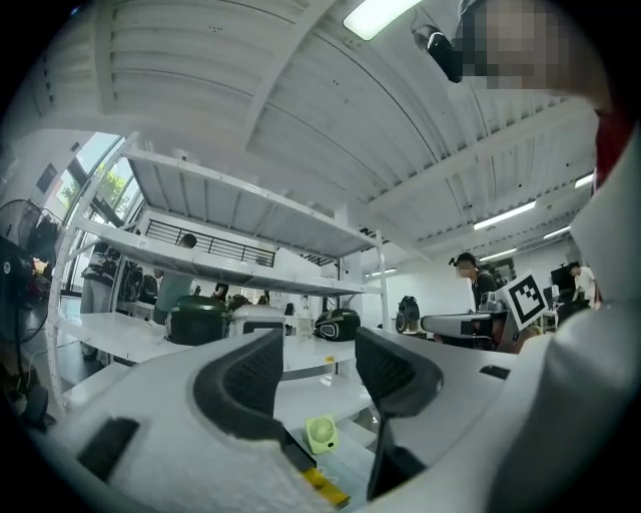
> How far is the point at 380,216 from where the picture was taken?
The point at 380,216 sits about 2565 millimetres away.
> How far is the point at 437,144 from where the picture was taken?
The point at 437,144 sits about 1214 millimetres away.
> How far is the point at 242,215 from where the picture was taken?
The point at 242,215 sits about 990 millimetres away.
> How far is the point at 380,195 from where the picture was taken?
The point at 380,195 sits about 2141 millimetres away.
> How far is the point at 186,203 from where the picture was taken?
The point at 186,203 sits about 820 millimetres away.
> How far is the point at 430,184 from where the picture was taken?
The point at 430,184 sits about 1593 millimetres away.
